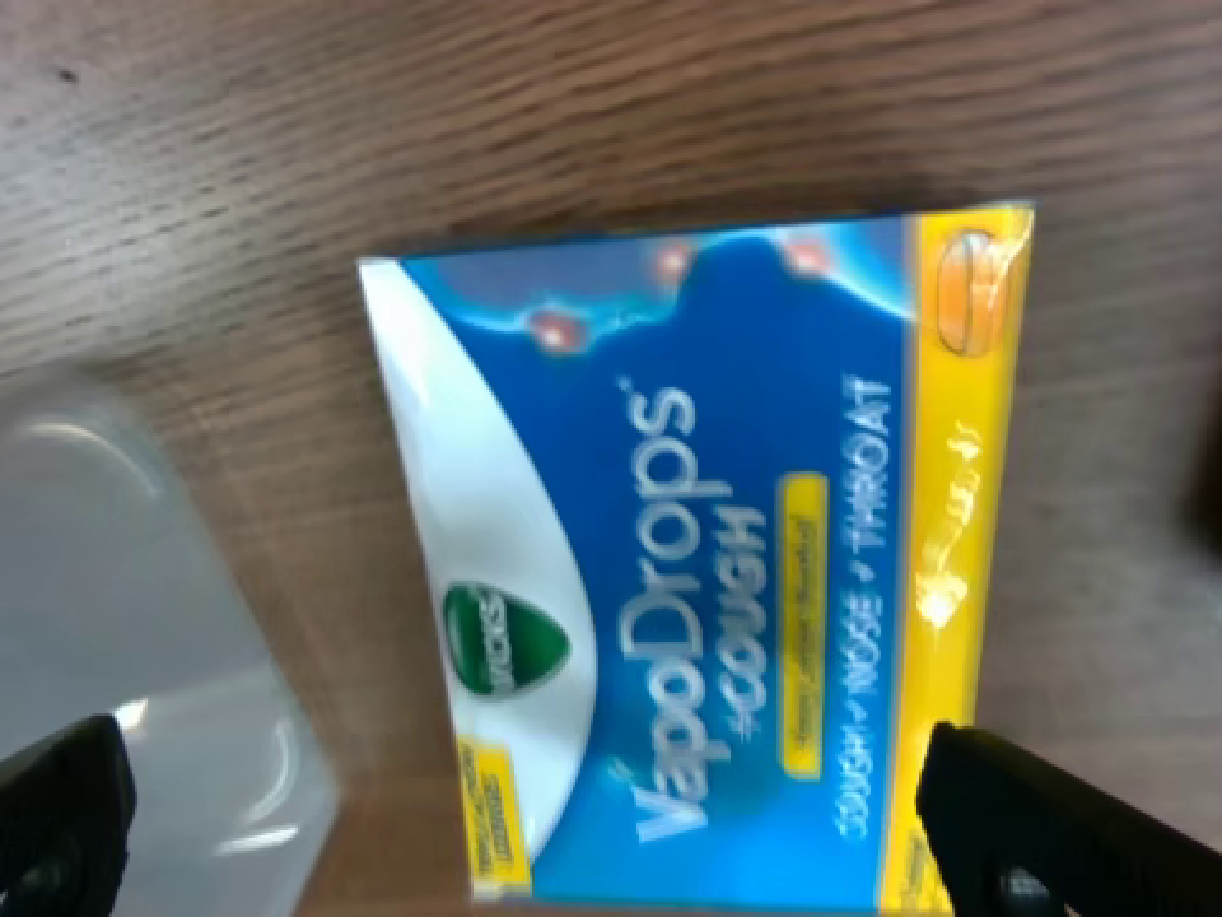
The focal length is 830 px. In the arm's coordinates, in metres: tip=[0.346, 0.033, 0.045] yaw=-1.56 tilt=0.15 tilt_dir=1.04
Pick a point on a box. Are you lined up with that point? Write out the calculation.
Box: pixel (698, 406)
Going straight down, the gripper lands at: (571, 631)
Error right in the image ≈ 0.016 m
Error up in the image ≈ 0.034 m
Image right, in the arm's axes = (cos(yaw), sin(yaw)) = (cos(-1.56), sin(-1.56)) = (0.011, -1.000)
Image up, in the arm's axes = (-sin(yaw), cos(yaw)) = (1.000, 0.011)
Move = error right × image right + error up × image up = 0.016 × (0.011, -1.000) + 0.034 × (1.000, 0.011) = (0.034, -0.016) m
New position = tip + move = (0.346, 0.033) + (0.034, -0.016) = (0.380, 0.017) m
Length of the move = √(0.034² + (-0.016)²) = 0.038 m
Lined up (within 0.02 m)? 0.038 ≥ 0.02, so no
